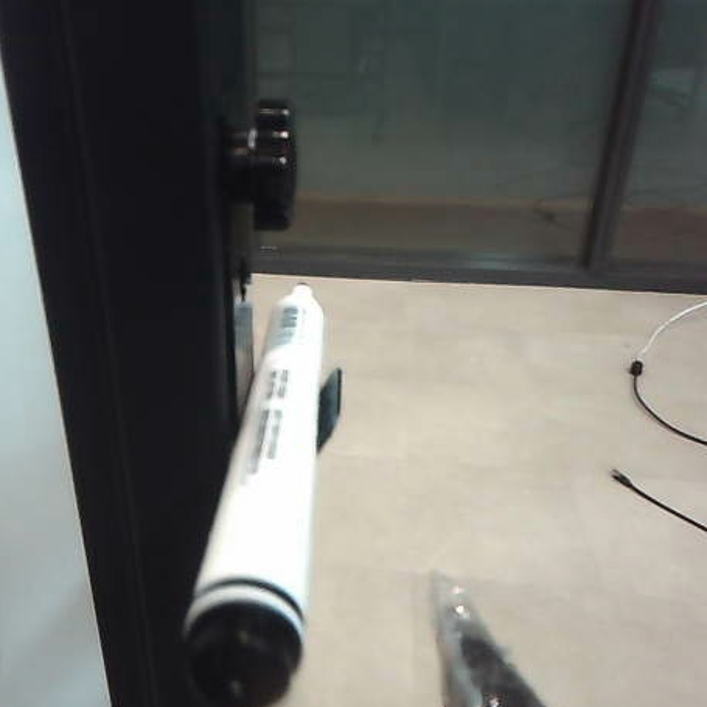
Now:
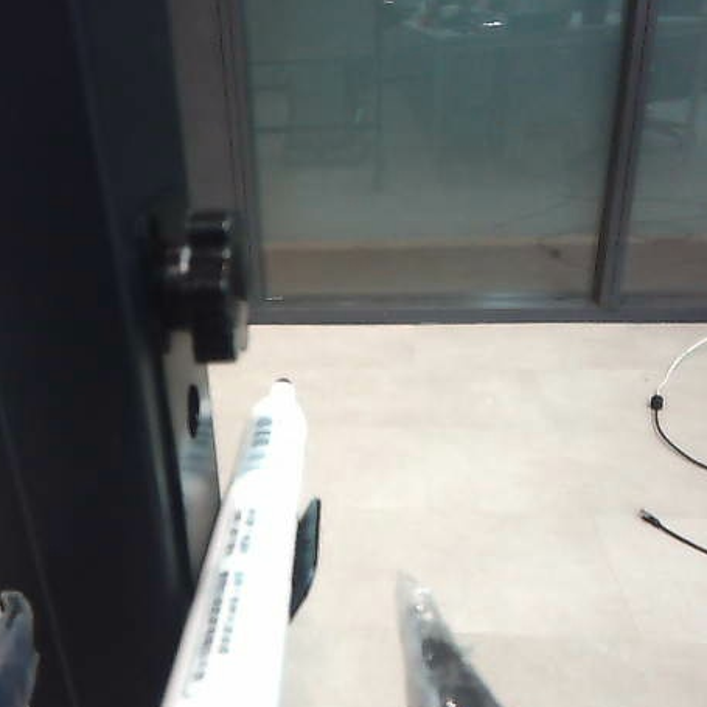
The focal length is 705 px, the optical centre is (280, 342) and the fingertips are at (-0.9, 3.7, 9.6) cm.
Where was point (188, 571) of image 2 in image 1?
[235, 409]
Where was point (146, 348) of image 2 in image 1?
[217, 213]
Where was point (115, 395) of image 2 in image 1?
[194, 249]
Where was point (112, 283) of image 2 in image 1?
[202, 151]
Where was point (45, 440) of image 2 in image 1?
[133, 286]
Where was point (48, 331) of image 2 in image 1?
[146, 191]
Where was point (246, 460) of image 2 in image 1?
[277, 337]
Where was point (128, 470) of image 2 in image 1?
[199, 315]
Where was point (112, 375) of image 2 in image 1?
[193, 231]
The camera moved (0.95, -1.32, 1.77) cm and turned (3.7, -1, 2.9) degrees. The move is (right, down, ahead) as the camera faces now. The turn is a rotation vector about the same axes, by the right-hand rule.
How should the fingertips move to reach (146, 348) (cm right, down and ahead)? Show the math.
In image 1: (217, 213)
Lens distortion: small
With the camera's turn undone = (217, 213) rotated by (-3.7, 1, -2.9) degrees = (225, 263)
Shift in y = 263 - 348 = -85 px
Pixels from centre = 263 - 342 = -79 px
Depth = (focal length * move down - pixels from centre * move ahead) / shift = (705 * (-1.32) - (-79) * 1.77) / (-85) = (-930.6 - (-139.83)) / (-85) = -790.77 / (-85) = 9.3 cm
Right of the camera = (x - centre x) * depth / focal length = (146 - 280) * 9.3 / 705 = -1.8 cm
Down from the camera = (y - centre y) * depth / focal length = (348 - 342) * 9.3 / 705 = 0.1 cm
From the fingertips = (right, down, depth) - fingertips = (-1.8, 0.1, 9.3) - (-0.9, 3.7, 9.6) = (-0.9, -3.6, -0.3) cm
Is that point where the fingertips would close? no
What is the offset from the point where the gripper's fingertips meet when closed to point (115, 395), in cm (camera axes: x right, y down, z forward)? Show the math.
In image 1: (194, 249)
Lens distortion: small
With the camera's turn undone = (194, 249) rotated by (-3.7, 1, -2.9) degrees = (204, 299)
Shift in y = 299 - 395 = -96 px
Pixels from centre = 299 - 342 = -43 px
Depth = (focal length * move down - pixels from centre * move ahead) / shift = (705 * (-1.32) - (-43) * 1.77) / (-96) = (-930.6 - (-76.11)) / (-96) = -854.49 / (-96) = 8.9 cm
Right of the camera = (x - centre x) * depth / focal length = (115 - 280) * 8.9 / 705 = -2.1 cm
Down from the camera = (y - centre y) * depth / focal length = (395 - 342) * 8.9 / 705 = 0.7 cm
From the fingertips = (right, down, depth) - fingertips = (-2.1, 0.7, 8.9) - (-0.9, 3.7, 9.6) = (-1.2, -3.0, -0.7) cm
Is that point where the fingertips would close? no
